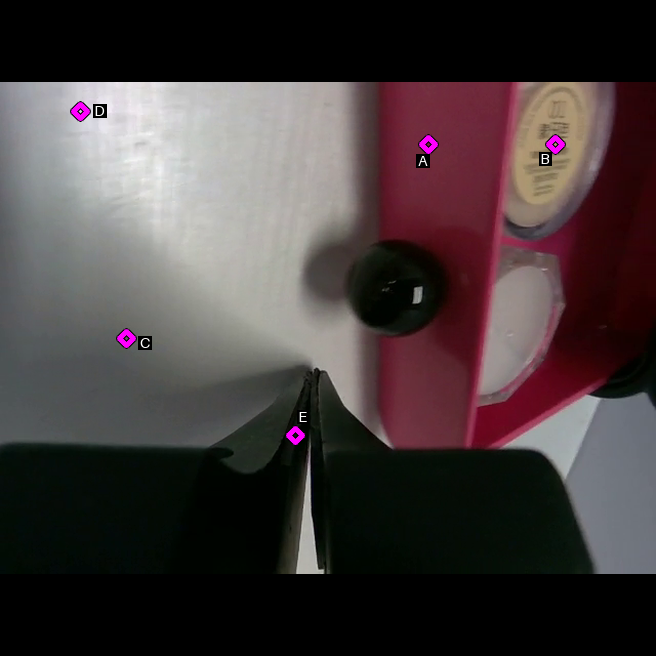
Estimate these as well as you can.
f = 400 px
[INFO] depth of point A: 11 cm.
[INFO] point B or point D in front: Point D.
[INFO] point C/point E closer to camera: Point E.
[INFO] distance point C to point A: 10 cm.
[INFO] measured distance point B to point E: 12 cm.
